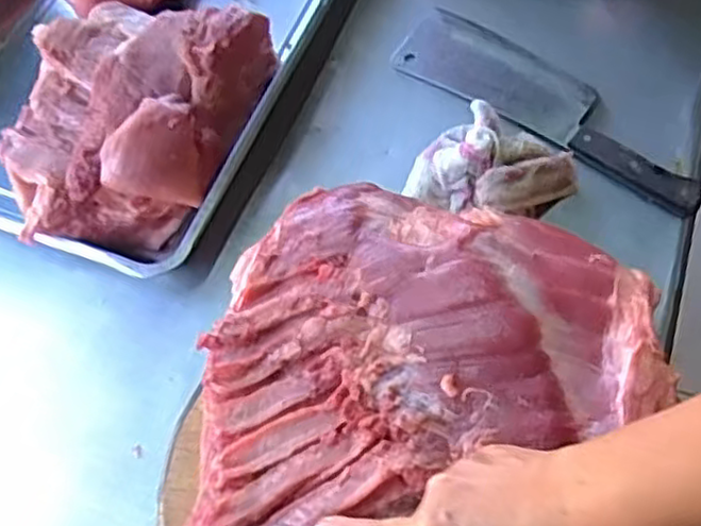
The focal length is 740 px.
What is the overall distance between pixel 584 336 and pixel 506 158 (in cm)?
23.9

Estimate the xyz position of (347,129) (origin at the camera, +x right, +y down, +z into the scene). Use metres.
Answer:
(-0.001, -0.141, 0.784)

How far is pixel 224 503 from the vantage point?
50.0 centimetres

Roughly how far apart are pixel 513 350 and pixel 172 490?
10.56 inches

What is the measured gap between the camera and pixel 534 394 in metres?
0.488

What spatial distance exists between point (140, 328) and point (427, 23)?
0.434 meters

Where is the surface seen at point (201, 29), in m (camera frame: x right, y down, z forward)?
(-0.147, -0.238, 0.778)

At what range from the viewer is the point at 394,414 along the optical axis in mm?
498

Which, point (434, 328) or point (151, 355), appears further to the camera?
point (151, 355)

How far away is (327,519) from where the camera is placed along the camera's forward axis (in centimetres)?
47.8

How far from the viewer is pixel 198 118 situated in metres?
0.737

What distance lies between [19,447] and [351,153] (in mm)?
407

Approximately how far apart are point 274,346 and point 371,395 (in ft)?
0.270

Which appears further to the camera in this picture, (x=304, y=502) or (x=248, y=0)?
(x=248, y=0)

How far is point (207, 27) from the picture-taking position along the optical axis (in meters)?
0.774

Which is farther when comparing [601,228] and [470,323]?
[601,228]

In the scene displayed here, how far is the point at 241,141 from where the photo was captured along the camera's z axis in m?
0.748

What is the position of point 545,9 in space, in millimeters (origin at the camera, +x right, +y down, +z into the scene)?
(213, -279, 783)

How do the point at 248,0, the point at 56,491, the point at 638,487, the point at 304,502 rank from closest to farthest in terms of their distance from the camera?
the point at 638,487
the point at 304,502
the point at 56,491
the point at 248,0

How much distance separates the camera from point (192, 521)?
1.653ft

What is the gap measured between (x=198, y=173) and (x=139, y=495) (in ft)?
0.962

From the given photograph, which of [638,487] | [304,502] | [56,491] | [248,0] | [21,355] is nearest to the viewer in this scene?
[638,487]

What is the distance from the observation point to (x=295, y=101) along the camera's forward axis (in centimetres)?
79.9
